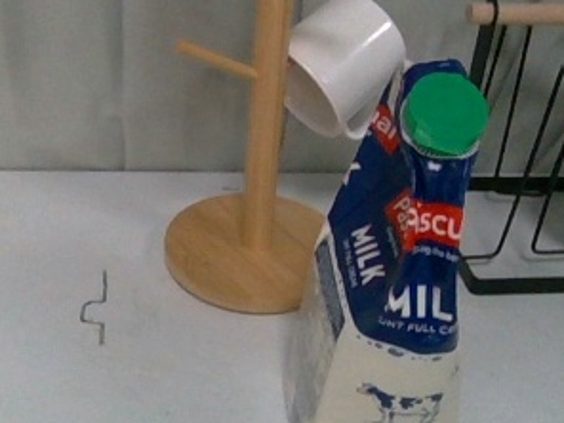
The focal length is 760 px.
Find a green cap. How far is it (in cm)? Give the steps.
Location: (444, 111)
Endpoints: (402, 114), (486, 114)
Span in the image = 486 − 402 = 84 px
Real span ≈ 3.0 cm
Depth = focal length × real span ÷ span in the image = 760 × 3.0 ÷ 84 = 27.1 cm
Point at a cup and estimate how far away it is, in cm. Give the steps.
Location: (347, 46)
Endpoints: (305, 123), (373, 2)
Span in the image = √((373 − 305)² + (123 − 2)²) = 139 px
Real span ≈ 8.9 cm
Depth = focal length × real span ÷ span in the image = 760 × 8.9 ÷ 139 = 48.7 cm
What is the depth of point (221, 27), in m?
0.540
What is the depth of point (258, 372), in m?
0.446
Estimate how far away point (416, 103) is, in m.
0.285
